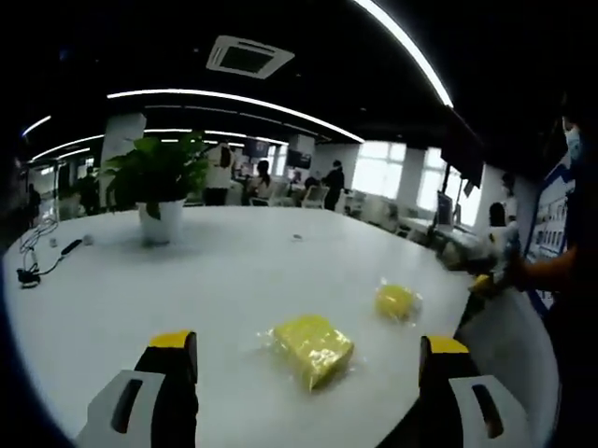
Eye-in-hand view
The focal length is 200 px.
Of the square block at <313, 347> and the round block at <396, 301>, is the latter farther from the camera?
Yes
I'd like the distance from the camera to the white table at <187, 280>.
336 millimeters
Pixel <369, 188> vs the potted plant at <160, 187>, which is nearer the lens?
The potted plant at <160, 187>
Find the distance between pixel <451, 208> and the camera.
1106 millimeters
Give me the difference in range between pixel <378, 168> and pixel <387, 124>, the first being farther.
1214 millimeters
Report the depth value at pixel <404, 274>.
567 millimeters
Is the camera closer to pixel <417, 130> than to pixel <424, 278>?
No
